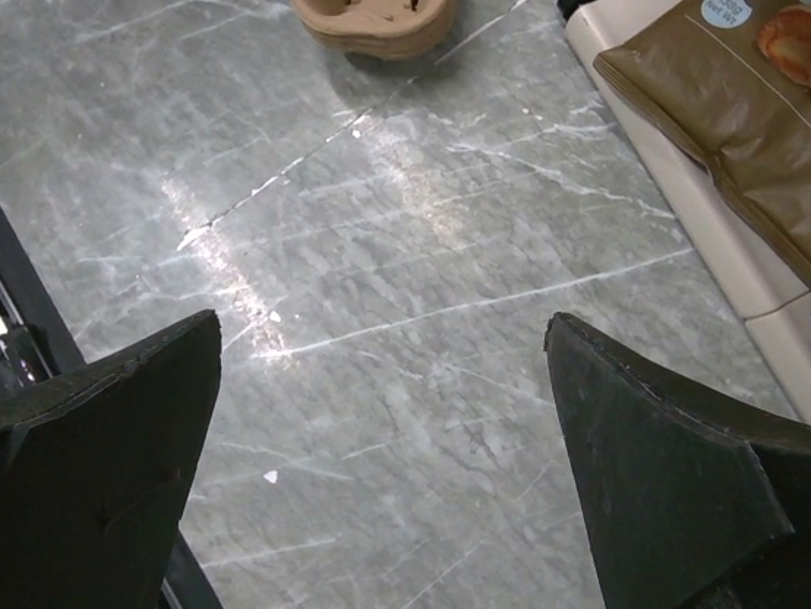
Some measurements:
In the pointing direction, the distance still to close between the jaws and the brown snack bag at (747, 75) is 207 mm.
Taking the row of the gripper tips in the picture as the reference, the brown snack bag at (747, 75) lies above it.
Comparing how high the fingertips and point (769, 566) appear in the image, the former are higher.
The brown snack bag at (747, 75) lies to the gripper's right.
